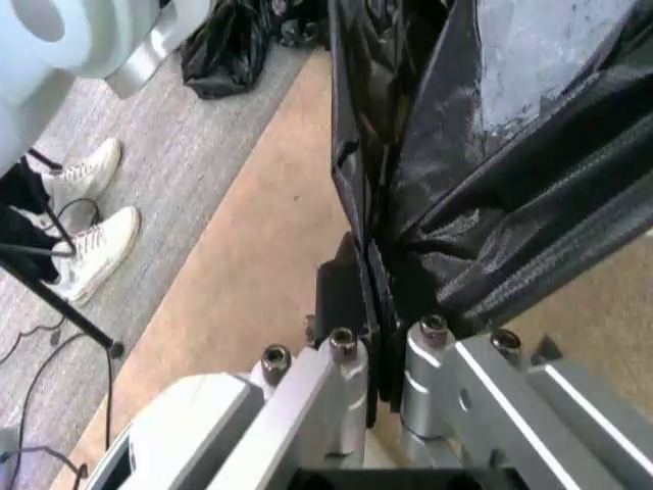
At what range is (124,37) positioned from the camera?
214mm

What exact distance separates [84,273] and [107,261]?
0.070 metres

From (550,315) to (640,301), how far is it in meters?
0.104

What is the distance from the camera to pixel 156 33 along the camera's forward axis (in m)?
0.229

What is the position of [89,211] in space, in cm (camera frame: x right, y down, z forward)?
(-72.1, -8.1, 101.4)

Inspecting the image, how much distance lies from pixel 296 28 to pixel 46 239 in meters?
0.810

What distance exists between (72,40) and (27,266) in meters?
0.909

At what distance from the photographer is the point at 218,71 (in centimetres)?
88.1

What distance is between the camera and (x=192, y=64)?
2.925 ft

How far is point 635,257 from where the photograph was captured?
451mm

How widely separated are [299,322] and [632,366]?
487 millimetres

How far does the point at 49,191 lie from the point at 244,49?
712 mm

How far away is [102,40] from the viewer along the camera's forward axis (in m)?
0.208

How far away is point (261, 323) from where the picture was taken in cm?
65.7

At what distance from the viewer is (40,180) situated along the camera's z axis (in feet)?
3.269

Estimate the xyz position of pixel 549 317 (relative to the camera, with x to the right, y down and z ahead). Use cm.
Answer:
(32.5, 7.6, 47.1)

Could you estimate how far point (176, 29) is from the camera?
232 mm

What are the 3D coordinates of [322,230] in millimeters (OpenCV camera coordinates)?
(0, -25, 662)
